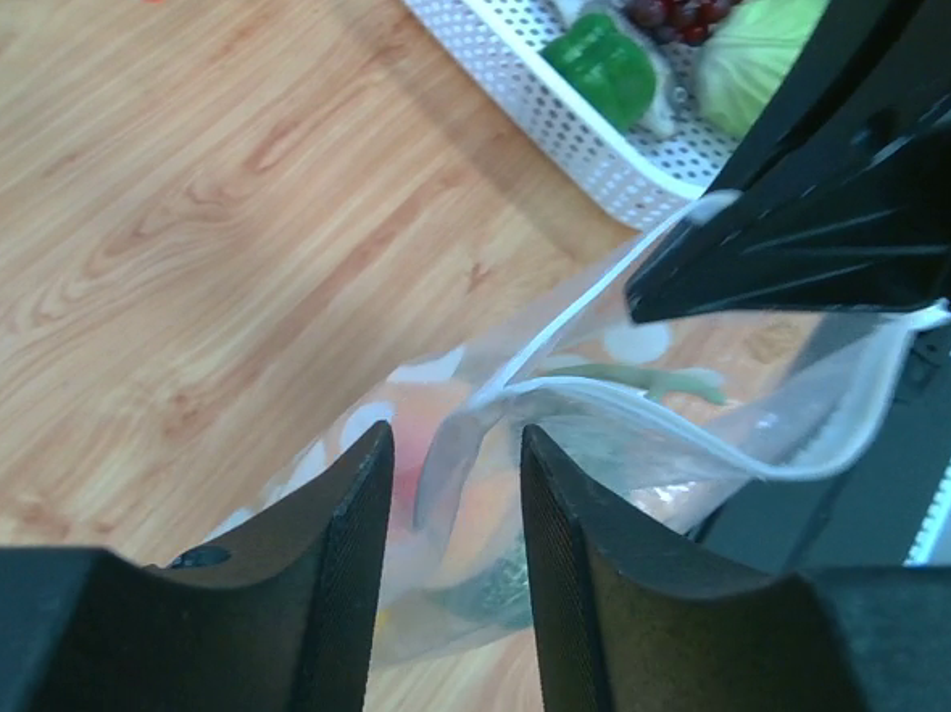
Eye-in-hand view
Pushing the smooth pale green cabbage over toward the glossy green pepper at pixel (x=595, y=57): left or right, camera view? left
If the gripper moved sideways into the smooth pale green cabbage, which side of the gripper, right or left, would trail behind the contact, as the camera sees it? left
